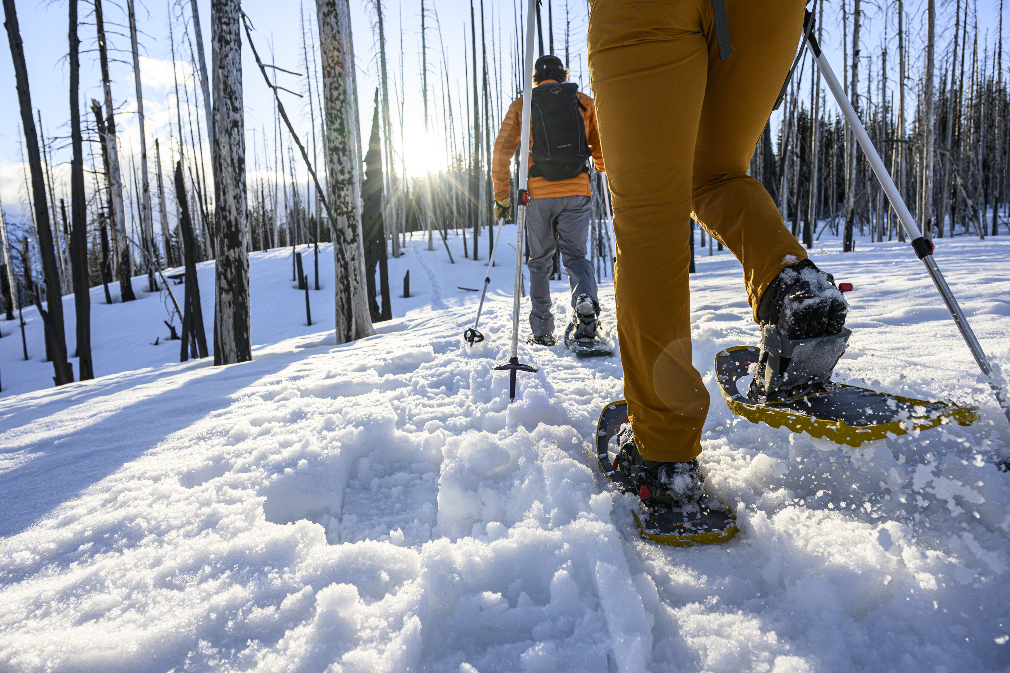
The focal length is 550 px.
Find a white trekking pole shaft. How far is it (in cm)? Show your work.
Location: (489, 271)
Endpoints: (475, 328), (503, 217)
Size in the image = √((503 - 475)² + (328 - 217)²) = 114 px
True size ≈ 69.8 cm
Depth = focal length · true size / size in the image = 550 · 69.8 / 114 = 336.8 cm
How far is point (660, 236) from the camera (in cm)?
126.2
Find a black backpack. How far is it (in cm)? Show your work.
Location: (558, 132)
Endpoints: (556, 84), (560, 179)
Size in the image = √((560 - 556)² + (179 - 84)²) = 95 px
True size ≈ 52.8 cm
Depth = focal length · true size / size in the image = 550 · 52.8 / 95 = 305.7 cm
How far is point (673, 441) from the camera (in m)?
1.270
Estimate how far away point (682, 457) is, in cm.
127.9
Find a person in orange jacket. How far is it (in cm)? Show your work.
Location: (554, 193)
Endpoints: (546, 55), (554, 344)
Size in the image = √((554 - 546)² + (344 - 55)²) = 289 px
True size ≈ 164.1 cm
Depth = focal length · true size / size in the image = 550 · 164.1 / 289 = 312.3 cm
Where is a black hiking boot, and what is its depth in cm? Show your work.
Location: (793, 322)
Endpoints: (777, 399), (813, 263)
Size in the image = √((813 - 777)² + (399 - 263)²) = 141 px
True size ≈ 32.3 cm
Depth = focal length · true size / size in the image = 550 · 32.3 / 141 = 126.0 cm
